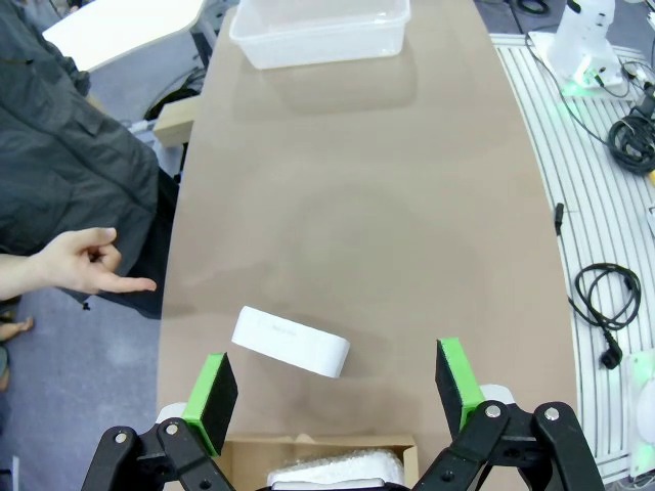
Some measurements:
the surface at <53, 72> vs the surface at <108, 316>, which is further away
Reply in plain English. The surface at <108, 316> is the more distant one.
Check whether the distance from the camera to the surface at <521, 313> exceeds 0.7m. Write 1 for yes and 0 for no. 0
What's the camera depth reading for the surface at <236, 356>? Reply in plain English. It's 0.494m away.
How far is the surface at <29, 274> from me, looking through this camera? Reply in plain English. I'd say 0.359m.
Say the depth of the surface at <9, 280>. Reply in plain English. 0.364m or so.
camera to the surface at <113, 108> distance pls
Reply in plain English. Its depth is about 2.122m.
